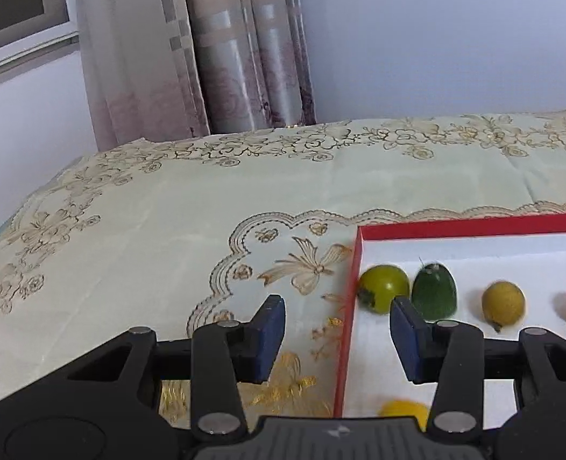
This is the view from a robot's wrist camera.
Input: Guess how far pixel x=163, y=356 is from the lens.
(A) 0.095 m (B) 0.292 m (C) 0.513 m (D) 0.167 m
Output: (A) 0.095 m
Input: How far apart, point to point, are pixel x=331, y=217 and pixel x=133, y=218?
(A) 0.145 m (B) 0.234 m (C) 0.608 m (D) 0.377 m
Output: (B) 0.234 m
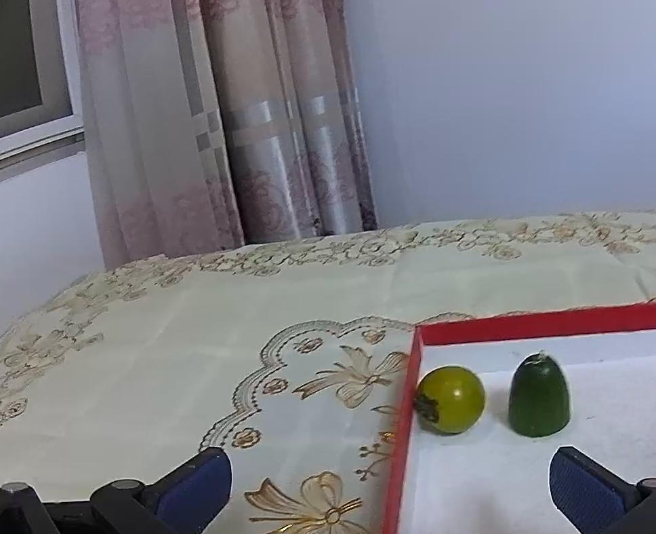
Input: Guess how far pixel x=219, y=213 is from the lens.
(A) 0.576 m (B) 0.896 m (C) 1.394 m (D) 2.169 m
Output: (B) 0.896 m
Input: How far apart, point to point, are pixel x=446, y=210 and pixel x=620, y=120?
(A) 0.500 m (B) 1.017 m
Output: (A) 0.500 m
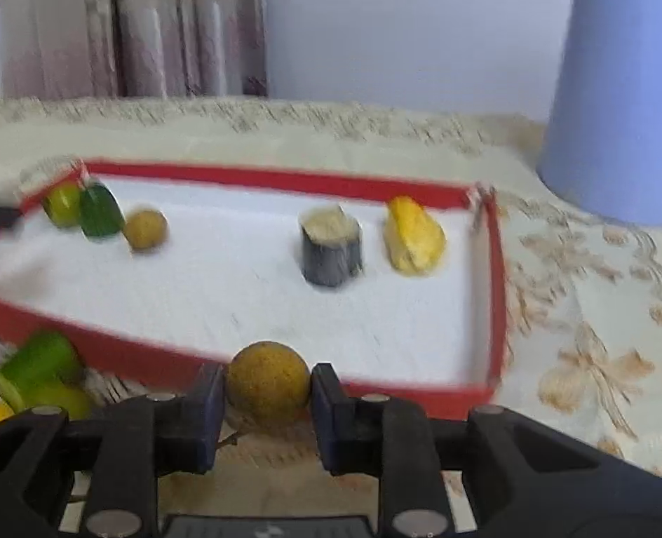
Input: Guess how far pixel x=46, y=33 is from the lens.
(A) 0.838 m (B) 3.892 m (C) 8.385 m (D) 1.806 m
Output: (A) 0.838 m
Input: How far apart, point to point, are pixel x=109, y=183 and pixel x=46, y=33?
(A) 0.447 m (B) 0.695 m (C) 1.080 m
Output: (B) 0.695 m
